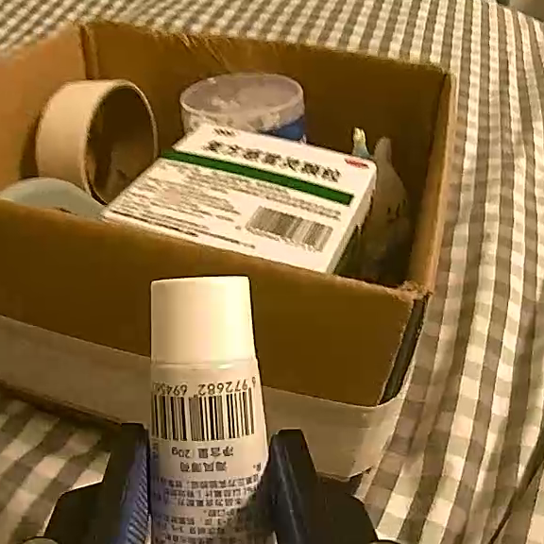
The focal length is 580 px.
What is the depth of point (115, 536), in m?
0.082
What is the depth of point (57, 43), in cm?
30.5
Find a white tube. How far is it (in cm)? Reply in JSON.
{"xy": [212, 511], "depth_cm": 10.6}
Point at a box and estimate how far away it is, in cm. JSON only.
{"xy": [117, 275], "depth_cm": 16.4}
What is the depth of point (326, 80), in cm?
28.7
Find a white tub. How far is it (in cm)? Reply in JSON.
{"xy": [242, 105], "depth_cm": 26.7}
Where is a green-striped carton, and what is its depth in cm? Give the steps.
Location: (259, 199)
Opposite edges: (146, 168), (363, 220)
Size in pixels = sqrt((363 - 146)**2 + (220 - 168)**2) = 223 px
Real size ~ 8.0 cm
Distance from the camera = focal length * real size / size in pixels = 580 * 8.0 / 223 = 20.8 cm
